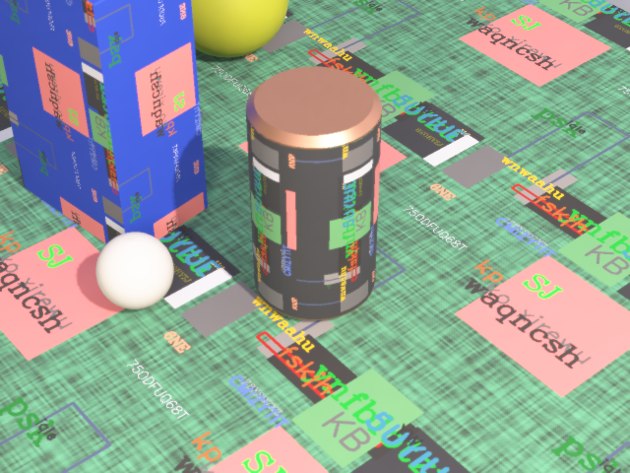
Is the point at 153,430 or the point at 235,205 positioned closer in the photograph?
the point at 153,430

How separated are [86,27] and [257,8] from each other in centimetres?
22.0

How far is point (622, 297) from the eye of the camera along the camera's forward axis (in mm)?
665

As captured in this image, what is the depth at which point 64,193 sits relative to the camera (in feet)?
2.306

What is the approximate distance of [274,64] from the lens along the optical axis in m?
0.836

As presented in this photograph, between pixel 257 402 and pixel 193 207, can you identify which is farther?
pixel 193 207

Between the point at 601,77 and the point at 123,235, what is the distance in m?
0.358

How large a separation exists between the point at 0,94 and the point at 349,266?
0.310 meters

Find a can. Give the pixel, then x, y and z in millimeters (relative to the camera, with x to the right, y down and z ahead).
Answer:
(314, 190), at (0, -22, 589)

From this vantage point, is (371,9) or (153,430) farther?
(371,9)

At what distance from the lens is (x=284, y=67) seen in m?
0.833

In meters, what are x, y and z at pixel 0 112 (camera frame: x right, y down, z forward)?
(-0.204, -0.080, 0.795)

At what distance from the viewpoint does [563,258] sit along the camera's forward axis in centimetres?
68.9

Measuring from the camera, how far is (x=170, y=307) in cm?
66.1

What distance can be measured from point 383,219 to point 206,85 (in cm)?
17.7

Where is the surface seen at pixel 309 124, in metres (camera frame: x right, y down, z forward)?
(-0.003, -0.053, 0.579)

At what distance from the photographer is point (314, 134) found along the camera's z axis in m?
0.573

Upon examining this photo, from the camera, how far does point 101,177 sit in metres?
0.662
